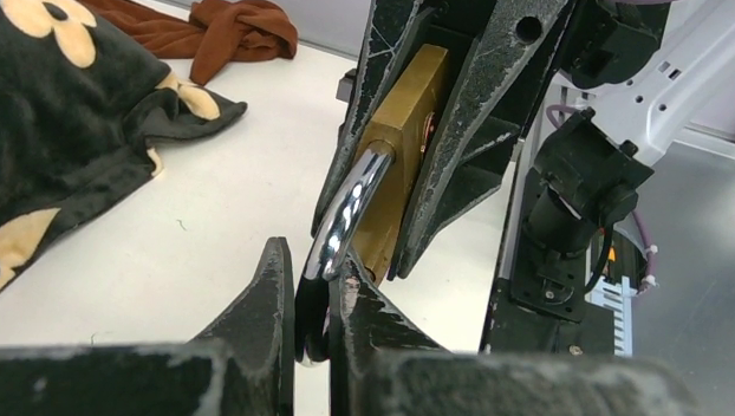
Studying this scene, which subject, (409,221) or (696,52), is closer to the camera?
(409,221)

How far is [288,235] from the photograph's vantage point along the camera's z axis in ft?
1.680

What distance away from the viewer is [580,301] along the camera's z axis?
0.511 meters

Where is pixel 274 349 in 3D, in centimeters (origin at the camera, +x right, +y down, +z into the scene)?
(-1.4, 2.0, 7.4)

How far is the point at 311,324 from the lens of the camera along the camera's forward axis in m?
0.105

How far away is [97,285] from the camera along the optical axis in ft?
1.448

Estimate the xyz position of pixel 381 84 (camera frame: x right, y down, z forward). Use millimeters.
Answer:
(4, -37, 153)

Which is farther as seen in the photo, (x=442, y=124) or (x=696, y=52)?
(x=696, y=52)

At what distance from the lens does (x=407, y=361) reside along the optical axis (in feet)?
0.118

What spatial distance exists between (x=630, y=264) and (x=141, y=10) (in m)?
0.721

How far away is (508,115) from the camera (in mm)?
182

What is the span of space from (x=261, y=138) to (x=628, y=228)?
42.8 centimetres

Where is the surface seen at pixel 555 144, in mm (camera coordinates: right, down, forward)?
(169, -58, 473)

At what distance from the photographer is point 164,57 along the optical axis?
26.27 inches

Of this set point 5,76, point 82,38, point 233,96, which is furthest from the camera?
point 233,96

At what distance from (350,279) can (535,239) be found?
0.463m

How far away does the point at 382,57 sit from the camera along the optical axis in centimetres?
15.5

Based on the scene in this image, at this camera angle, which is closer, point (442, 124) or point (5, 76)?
point (442, 124)

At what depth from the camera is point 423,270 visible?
514mm

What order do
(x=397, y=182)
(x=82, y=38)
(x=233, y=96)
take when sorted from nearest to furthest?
(x=397, y=182), (x=82, y=38), (x=233, y=96)

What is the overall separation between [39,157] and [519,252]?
47.6cm

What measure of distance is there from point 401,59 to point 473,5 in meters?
0.032

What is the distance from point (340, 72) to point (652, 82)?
401 millimetres
